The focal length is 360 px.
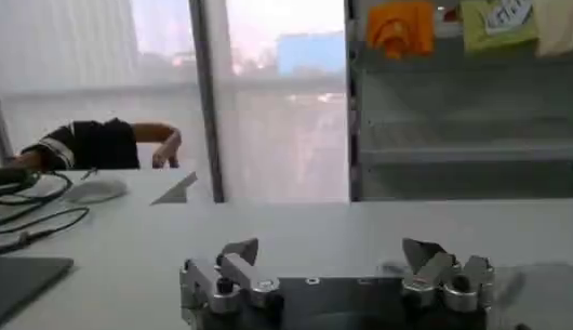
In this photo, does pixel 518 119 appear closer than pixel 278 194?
Yes

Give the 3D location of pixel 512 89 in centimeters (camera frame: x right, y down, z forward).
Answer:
(88.0, -29.4, 131.6)

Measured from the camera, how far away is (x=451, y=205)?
20.97 inches

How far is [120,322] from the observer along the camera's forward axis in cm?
34.7

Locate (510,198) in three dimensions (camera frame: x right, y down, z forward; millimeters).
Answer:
(918, 137, 1396)

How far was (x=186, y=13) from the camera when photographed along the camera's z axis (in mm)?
1714

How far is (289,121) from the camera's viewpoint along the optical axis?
1.74 metres

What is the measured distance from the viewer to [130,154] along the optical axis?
1689 millimetres

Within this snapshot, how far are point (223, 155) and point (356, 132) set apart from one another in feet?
3.36

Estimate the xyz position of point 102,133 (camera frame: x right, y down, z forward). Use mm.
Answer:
(-813, -140, 1627)

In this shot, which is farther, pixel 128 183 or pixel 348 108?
pixel 348 108

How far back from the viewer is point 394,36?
3.174 ft

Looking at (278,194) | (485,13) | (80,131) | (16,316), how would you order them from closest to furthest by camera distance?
(16,316), (485,13), (80,131), (278,194)

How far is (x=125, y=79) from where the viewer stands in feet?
6.11

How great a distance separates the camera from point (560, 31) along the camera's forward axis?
2.971ft

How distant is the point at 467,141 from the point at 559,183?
0.57 metres

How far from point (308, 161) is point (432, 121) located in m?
0.63

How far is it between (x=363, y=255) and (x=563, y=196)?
138.9 cm

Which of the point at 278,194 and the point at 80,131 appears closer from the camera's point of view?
the point at 80,131

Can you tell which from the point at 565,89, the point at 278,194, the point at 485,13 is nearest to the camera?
the point at 485,13

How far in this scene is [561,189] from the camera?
135.2cm

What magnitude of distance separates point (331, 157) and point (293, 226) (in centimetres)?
126.6

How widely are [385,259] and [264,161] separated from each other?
4.733 ft
